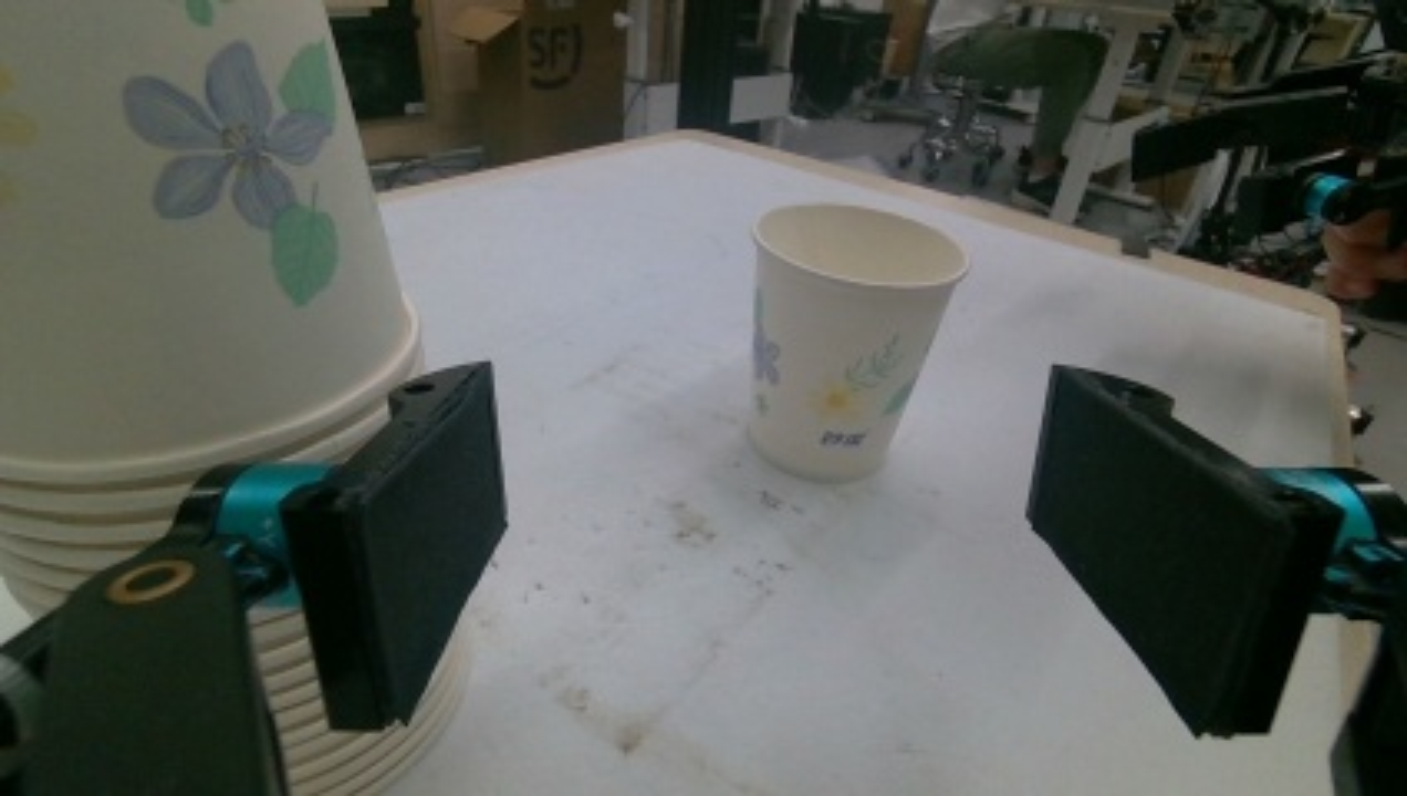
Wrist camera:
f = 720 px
Q: Someone says the flower near column 230, row 137 is nearer to the camera than the cup near column 857, row 253. Are they right?
A: Yes
Q: With focus locked on the cup near column 857, row 253, does the flower near column 230, row 137 sit behind the focus or in front of the focus?
A: In front of the focus
Q: Which direction, left or right, in the image should the cup near column 857, row 253 be carried to place it onto the flower near column 230, row 137?
A: Left
